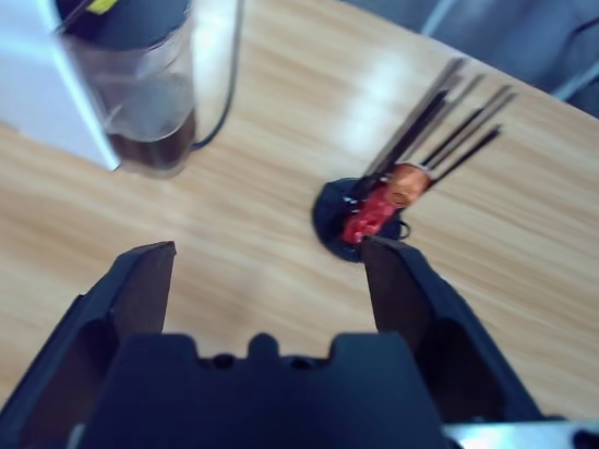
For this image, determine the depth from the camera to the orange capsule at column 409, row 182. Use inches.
About 10.2 in.
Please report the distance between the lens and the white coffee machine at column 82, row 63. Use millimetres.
Estimated at 238 mm.
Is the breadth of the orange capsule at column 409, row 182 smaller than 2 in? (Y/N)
Y
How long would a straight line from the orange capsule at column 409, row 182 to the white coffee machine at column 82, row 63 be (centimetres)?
Roughly 26.5 cm.
